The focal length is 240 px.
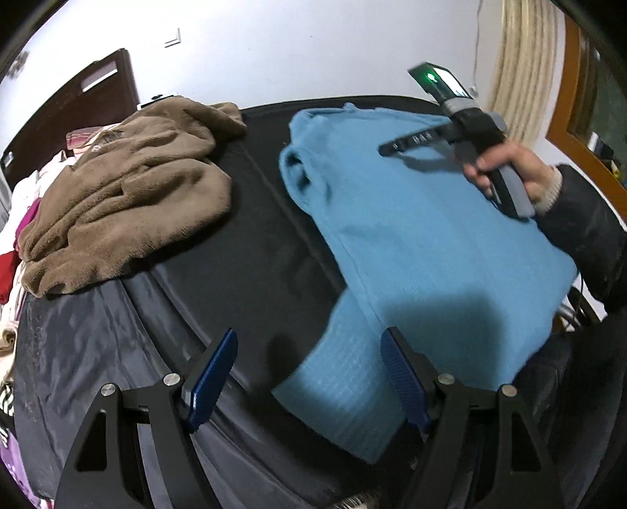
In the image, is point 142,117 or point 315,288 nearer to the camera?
point 315,288

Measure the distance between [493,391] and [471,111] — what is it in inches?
9.99

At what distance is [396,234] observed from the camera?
0.186m

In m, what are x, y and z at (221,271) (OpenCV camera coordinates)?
(-0.068, 0.002, 0.181)

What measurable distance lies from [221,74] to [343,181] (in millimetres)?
1064

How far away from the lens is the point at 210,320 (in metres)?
0.155

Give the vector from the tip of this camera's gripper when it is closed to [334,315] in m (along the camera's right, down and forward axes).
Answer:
(0.017, -0.005, 0.023)

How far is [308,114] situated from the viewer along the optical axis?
1.165 feet

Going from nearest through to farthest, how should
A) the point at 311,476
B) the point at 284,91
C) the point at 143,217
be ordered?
the point at 311,476
the point at 143,217
the point at 284,91

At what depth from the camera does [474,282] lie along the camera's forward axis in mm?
155

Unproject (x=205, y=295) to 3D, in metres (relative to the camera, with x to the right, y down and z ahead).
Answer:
(-0.077, 0.019, 0.167)

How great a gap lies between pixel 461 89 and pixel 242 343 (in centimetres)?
33.9

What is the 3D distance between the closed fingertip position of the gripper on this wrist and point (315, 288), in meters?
0.044

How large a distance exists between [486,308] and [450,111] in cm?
20.4

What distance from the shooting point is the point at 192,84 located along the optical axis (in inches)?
31.27

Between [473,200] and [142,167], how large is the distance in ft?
1.223

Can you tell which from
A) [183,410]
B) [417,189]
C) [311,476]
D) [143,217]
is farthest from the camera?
[417,189]

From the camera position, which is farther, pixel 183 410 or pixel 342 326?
pixel 342 326

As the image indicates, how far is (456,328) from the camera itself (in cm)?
13.6

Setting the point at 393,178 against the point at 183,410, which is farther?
the point at 393,178

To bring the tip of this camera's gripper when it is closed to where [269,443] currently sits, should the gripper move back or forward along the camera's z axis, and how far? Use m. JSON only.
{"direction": "back", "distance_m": 0.023}

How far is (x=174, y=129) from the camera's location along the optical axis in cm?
27.3

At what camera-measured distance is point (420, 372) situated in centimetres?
7.5

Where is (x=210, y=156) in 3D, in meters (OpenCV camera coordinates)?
(-0.148, -0.170, 0.317)

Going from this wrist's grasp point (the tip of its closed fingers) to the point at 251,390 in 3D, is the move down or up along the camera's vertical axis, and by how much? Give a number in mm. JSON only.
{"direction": "down", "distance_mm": 36}

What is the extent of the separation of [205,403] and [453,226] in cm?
22.9

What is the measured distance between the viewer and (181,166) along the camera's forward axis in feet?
0.709
